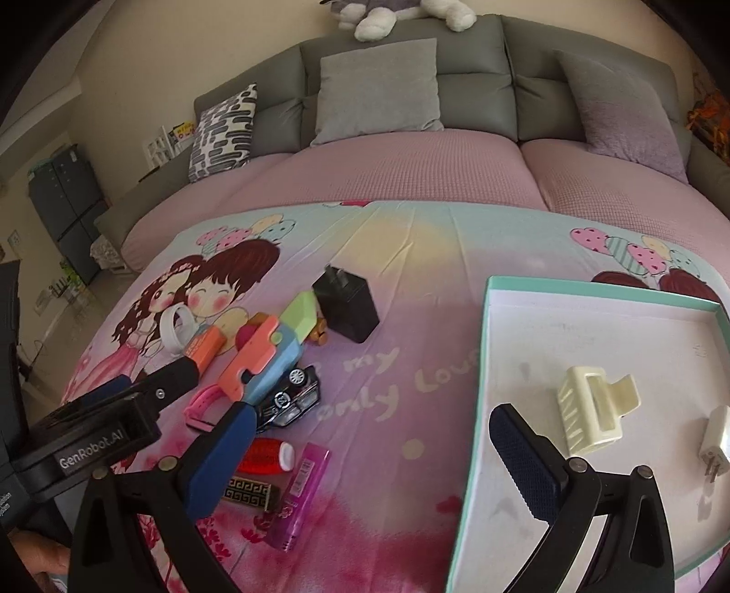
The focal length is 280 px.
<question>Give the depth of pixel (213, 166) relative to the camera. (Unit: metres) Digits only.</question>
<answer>0.885</answer>
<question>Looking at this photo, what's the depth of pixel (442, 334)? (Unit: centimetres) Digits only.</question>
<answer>21.5</answer>
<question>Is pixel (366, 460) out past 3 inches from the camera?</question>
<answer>Yes</answer>
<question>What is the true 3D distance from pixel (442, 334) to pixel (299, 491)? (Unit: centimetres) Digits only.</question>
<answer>15.5</answer>
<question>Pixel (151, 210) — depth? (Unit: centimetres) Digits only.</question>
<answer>95.9</answer>
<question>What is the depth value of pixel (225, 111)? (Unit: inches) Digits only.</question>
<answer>30.9</answer>
